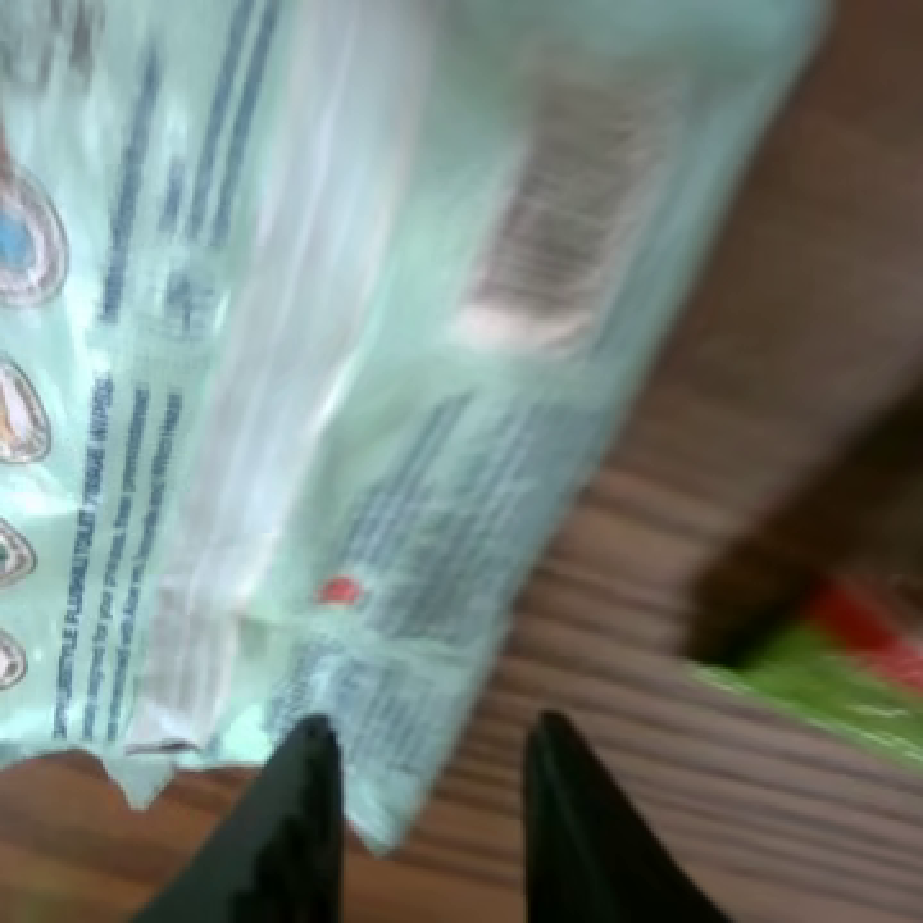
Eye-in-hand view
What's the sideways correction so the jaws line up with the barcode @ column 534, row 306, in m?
Right 0.013 m
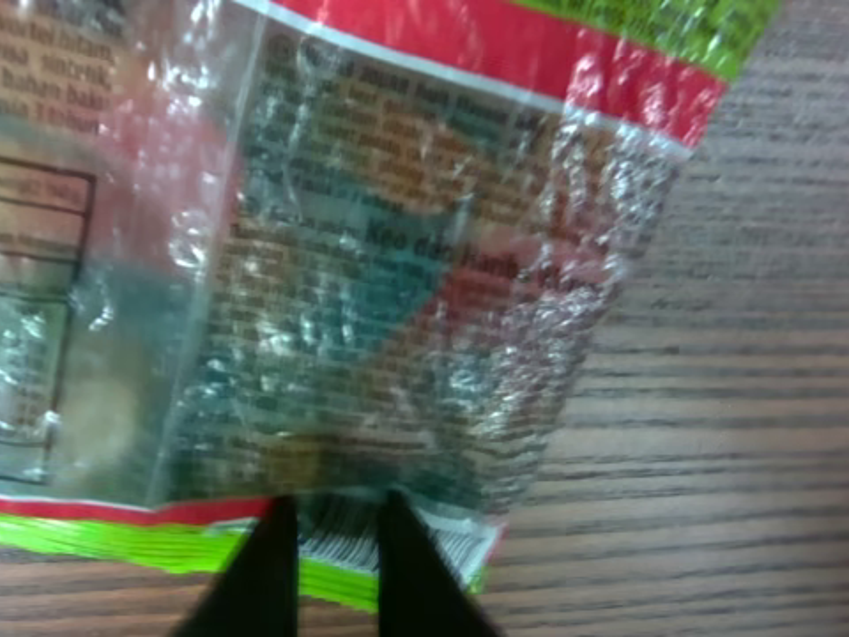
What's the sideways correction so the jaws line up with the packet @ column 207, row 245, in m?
Left 0.018 m
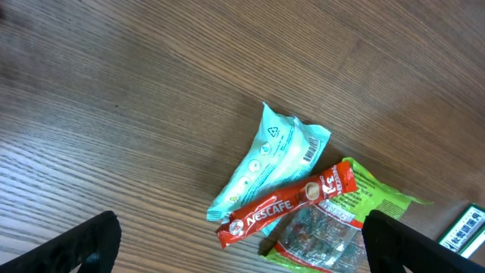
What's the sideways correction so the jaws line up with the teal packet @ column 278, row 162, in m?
Right 0.034 m
